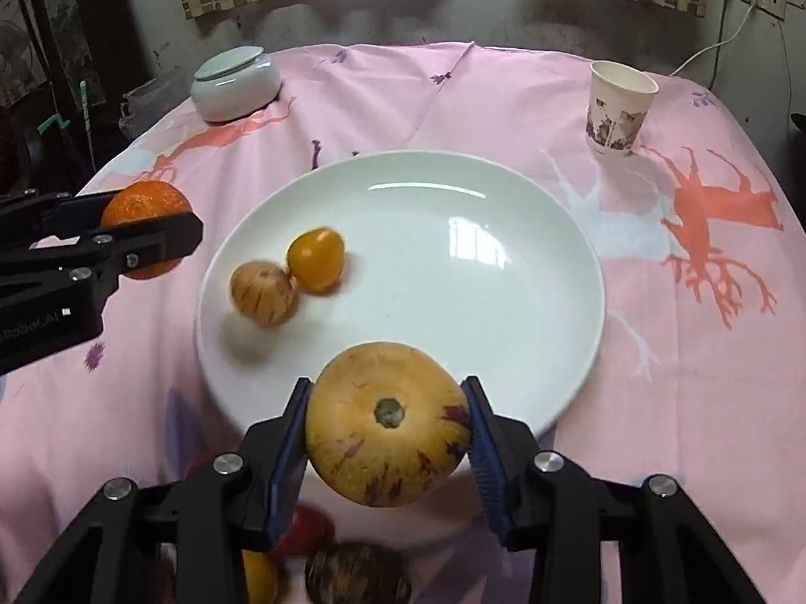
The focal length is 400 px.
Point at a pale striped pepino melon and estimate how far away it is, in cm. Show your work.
Position in the image: (261, 293)
Opposite edges: (247, 318), (280, 266)
Size in the image = √((280 - 247)² + (318 - 266)²) = 62 px
Actual size ≈ 3.9 cm
Depth = focal length · actual size / size in the image = 400 · 3.9 / 62 = 25.2 cm
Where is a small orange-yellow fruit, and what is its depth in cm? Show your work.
Position in the image: (317, 260)
Opposite edges: (316, 228), (316, 294)
Size in the image = 294 - 228 = 66 px
Actual size ≈ 4.3 cm
Depth = focal length · actual size / size in the image = 400 · 4.3 / 66 = 26.1 cm
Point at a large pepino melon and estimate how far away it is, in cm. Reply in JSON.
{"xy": [388, 432], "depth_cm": 8.9}
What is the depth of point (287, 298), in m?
0.24
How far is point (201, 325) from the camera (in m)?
0.22
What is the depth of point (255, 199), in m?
0.35
